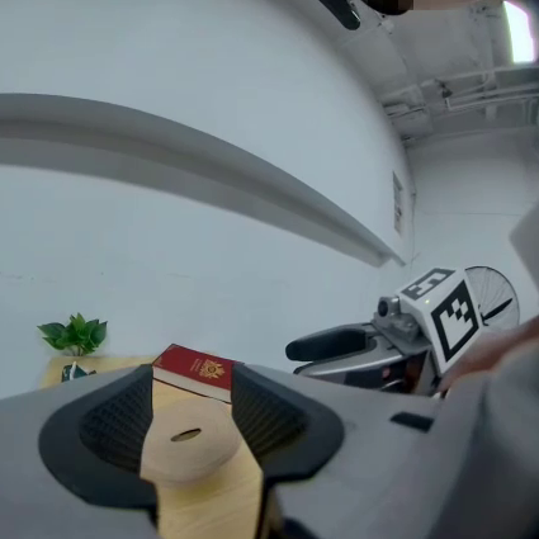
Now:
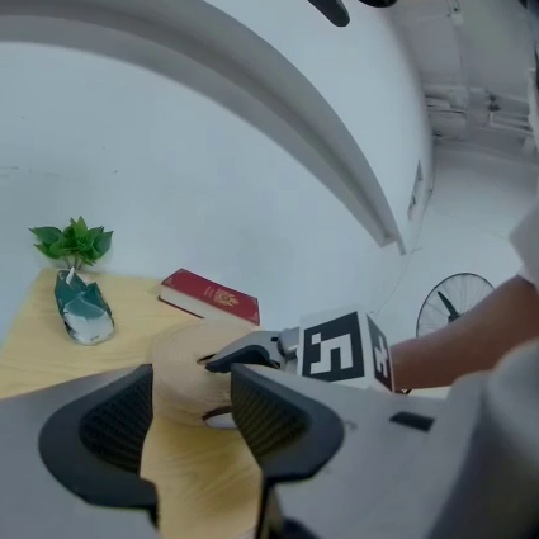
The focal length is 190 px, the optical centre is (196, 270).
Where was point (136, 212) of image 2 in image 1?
[124, 303]
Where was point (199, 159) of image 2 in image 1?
[171, 248]
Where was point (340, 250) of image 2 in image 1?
[333, 287]
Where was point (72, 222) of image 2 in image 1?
[72, 319]
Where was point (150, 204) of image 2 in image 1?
[135, 295]
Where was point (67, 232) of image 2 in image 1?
[69, 328]
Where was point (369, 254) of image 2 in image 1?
[367, 279]
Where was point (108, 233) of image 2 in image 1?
[103, 324]
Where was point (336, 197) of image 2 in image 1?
[315, 241]
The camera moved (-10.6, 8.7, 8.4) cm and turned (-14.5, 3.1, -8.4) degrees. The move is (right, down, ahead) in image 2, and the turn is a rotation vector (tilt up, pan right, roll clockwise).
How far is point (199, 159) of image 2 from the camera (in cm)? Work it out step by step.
In image 1: (171, 248)
Lens distortion: too large to triangulate
Depth by eye ≈ 53.2 cm
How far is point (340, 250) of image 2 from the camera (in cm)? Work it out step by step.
In image 1: (333, 287)
Lens distortion: too large to triangulate
Depth by eye ≈ 107.5 cm
